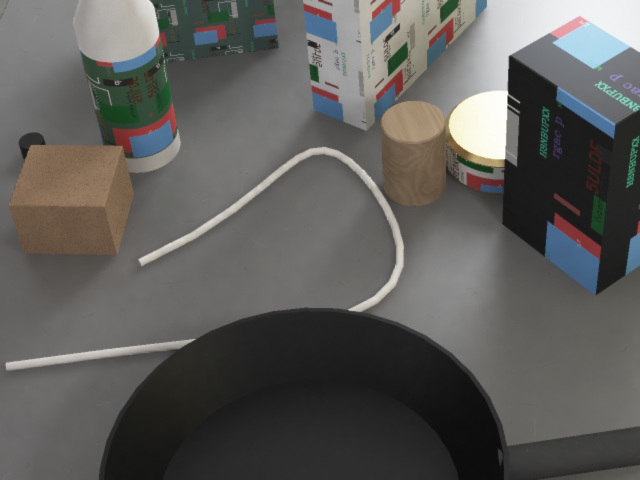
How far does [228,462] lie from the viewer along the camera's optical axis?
82.9 centimetres

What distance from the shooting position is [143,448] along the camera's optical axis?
0.816 m

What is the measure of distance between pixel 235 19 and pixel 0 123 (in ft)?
0.691

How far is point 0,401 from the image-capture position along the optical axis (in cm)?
88.1

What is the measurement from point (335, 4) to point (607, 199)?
26.0cm

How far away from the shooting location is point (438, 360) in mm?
829

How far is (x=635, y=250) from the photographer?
2.976 ft

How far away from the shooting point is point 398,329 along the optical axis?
84.3cm

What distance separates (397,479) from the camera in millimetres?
811

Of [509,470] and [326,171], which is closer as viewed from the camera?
[509,470]

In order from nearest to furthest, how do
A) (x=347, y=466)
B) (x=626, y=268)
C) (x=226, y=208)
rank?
(x=347, y=466)
(x=626, y=268)
(x=226, y=208)

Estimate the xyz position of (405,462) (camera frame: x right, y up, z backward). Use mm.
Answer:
(53, -137, -819)

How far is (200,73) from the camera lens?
111.1cm

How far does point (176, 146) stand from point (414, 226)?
0.670 feet

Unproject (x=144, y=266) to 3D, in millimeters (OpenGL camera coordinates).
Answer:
(-127, -19, -958)

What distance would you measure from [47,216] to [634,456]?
44.1 centimetres

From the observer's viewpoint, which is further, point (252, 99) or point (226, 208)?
point (252, 99)
